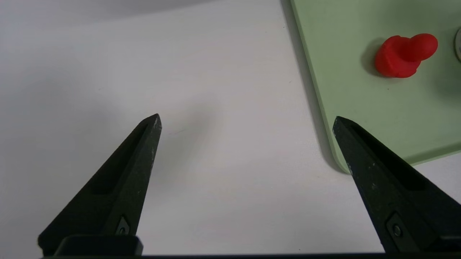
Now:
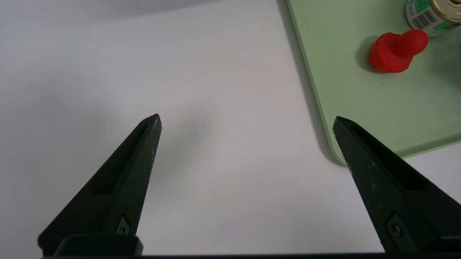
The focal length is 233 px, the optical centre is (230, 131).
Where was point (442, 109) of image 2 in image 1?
[447, 116]
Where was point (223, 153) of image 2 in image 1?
[224, 152]
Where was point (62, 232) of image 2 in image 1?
on the gripper
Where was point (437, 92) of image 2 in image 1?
[443, 98]
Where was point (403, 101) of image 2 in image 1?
[408, 107]
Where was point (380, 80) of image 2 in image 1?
[385, 84]
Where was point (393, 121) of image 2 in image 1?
[397, 126]
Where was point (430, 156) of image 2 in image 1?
[432, 163]
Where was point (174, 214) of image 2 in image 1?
[173, 212]
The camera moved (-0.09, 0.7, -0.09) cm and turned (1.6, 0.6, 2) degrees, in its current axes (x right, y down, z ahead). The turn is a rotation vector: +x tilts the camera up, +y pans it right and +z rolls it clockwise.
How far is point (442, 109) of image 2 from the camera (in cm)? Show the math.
Same point in image 1: (447, 116)
Lens distortion: small
With the camera's turn undone = (447, 116) rotated by (-1.6, -0.6, -2) degrees = (442, 115)
Parallax in y = 115 − 109 = 6 px, too small to triangulate
Depth by eye ≈ 26.7 cm
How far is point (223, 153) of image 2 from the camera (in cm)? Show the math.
Same point in image 1: (224, 152)
Lens distortion: small
With the camera's turn undone = (224, 152) rotated by (-1.6, -0.6, -2) degrees = (222, 159)
Parallax in y = 159 − 153 = 6 px, too small to triangulate
Depth by eye ≈ 24.2 cm
